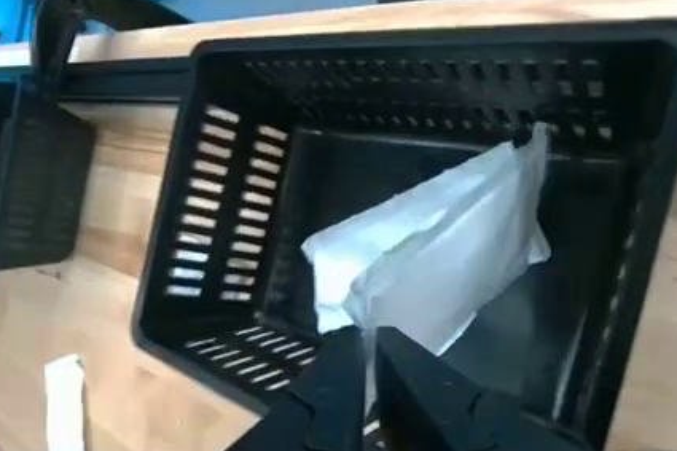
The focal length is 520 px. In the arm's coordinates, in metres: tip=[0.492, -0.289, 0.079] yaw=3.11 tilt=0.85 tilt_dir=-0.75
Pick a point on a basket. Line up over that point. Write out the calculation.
Basket: at (16, 144)
Going straight down, the gripper lands at: (495, 343)
Error right in the image ≈ -0.230 m
Error up in the image ≈ 0.102 m
Image right, in the arm's axes = (cos(yaw), sin(yaw)) = (cos(3.11), sin(3.11)) = (-1.000, 0.032)
Image up, in the arm's axes = (-sin(yaw), cos(yaw)) = (-0.032, -1.000)
Move = error right × image right + error up × image up = -0.230 × (-1.000, 0.032) + 0.102 × (-0.032, -1.000) = (0.227, -0.109) m
New position = tip + move = (0.492, -0.289) + (0.227, -0.109) = (0.719, -0.398) m
Distance to move = √(0.227² + (-0.109)²) = 0.252 m
Lined up to begin with (within 0.02 m)? 0.252 ≥ 0.02, so no
